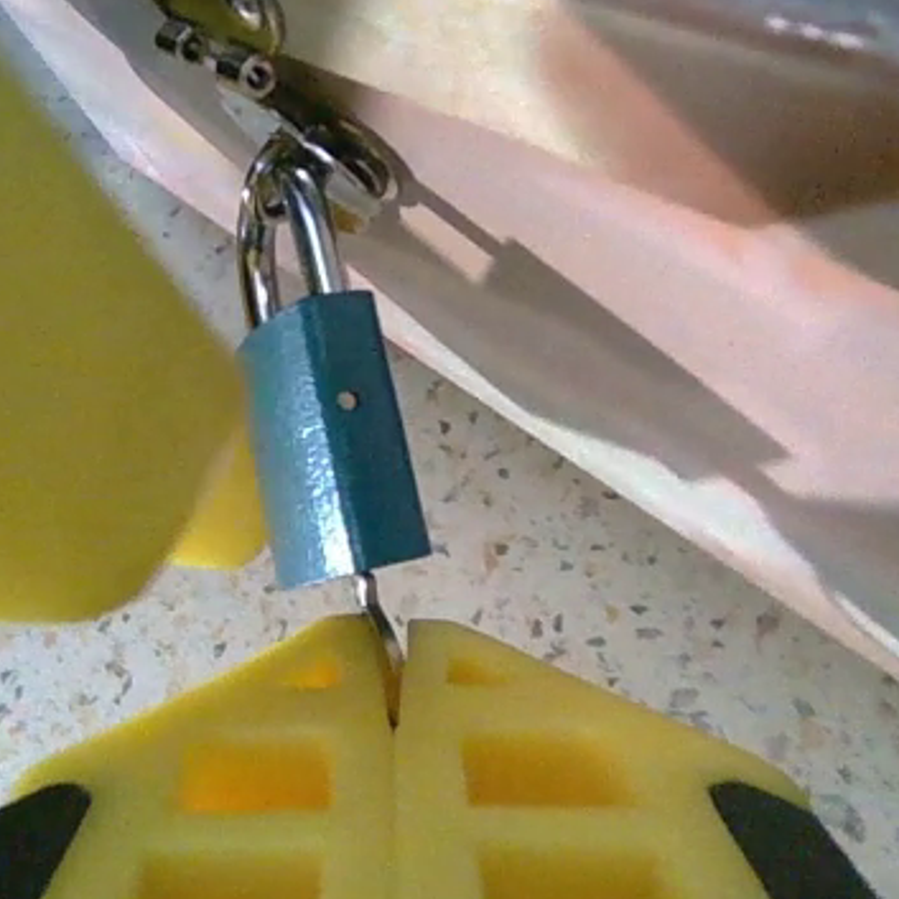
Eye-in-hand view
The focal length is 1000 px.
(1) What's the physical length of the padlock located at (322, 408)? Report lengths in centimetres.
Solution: 4.1 centimetres
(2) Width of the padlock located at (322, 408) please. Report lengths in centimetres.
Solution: 1.4 centimetres
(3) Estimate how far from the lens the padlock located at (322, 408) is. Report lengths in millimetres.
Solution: 90 millimetres
